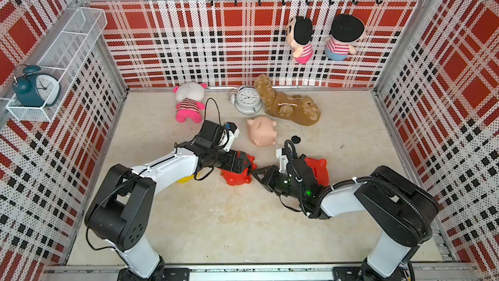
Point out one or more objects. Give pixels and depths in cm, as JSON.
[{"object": "white wire shelf basket", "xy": [39, 87], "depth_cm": 64.8}, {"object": "teal alarm clock", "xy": [31, 88], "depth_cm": 62.2}, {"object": "brown teddy bear", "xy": [298, 109], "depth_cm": 104.1}, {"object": "hanging doll blue pants", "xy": [346, 29], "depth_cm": 94.0}, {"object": "white alarm clock", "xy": [246, 100], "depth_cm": 114.2}, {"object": "hanging doll pink outfit", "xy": [300, 30], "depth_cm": 95.4}]
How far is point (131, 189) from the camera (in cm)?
51.4
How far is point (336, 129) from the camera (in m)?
1.098
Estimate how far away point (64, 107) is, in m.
0.871
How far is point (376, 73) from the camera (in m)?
1.221
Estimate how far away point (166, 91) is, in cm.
128.1
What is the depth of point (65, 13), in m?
0.862
